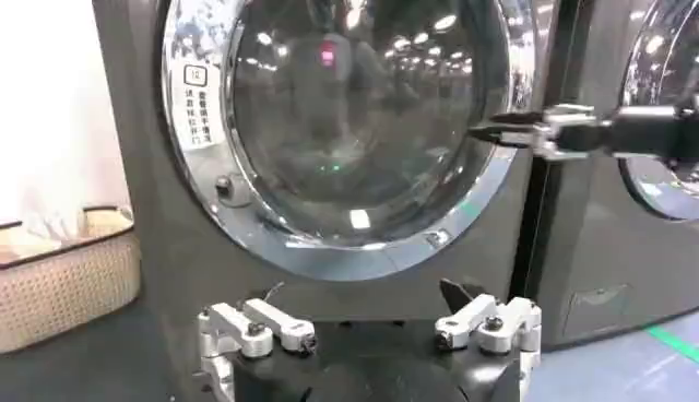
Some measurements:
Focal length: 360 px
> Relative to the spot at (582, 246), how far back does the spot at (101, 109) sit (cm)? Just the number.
45.4
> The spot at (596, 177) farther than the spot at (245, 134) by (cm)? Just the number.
20.8
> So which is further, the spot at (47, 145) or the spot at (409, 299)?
spot at (47, 145)
